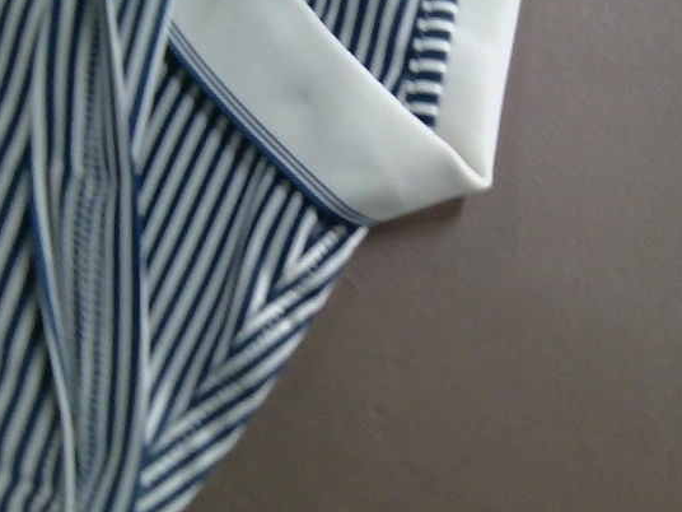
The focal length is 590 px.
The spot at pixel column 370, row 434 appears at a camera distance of 18 cm.
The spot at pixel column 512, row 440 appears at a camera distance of 18 cm.
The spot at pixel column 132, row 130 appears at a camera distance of 18 cm.
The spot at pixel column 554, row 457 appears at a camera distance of 18 cm.
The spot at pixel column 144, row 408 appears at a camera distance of 17 cm.
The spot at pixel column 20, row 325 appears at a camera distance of 18 cm.
